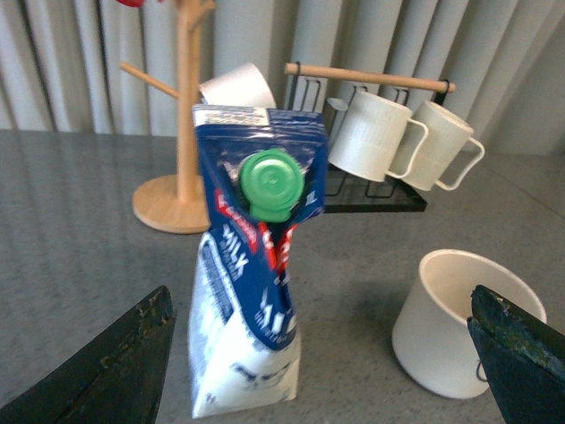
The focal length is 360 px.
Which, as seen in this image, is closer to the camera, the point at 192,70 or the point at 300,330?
the point at 300,330

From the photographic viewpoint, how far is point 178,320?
0.309 m

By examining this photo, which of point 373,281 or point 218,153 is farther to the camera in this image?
point 373,281

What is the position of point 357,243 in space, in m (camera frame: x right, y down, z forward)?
(0.097, 0.040, 0.459)

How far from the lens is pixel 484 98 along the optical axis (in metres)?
0.755

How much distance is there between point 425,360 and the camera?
0.276 meters

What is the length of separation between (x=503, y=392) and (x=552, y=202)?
0.768 meters

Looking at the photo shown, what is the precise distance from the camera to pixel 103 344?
2.88 inches

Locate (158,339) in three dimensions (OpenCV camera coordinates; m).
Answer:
(-0.030, 0.031, 0.088)

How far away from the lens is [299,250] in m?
0.424

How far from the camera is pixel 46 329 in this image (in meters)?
0.280

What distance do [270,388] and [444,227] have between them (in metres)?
0.413

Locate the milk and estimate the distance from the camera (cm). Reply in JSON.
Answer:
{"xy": [253, 299], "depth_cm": 17.6}

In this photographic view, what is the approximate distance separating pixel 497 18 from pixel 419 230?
440 mm

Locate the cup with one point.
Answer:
(463,324)

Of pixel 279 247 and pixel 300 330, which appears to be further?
pixel 300 330

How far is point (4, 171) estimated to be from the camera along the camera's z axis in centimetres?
46.2

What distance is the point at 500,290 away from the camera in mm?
285

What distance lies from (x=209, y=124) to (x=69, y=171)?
411 millimetres
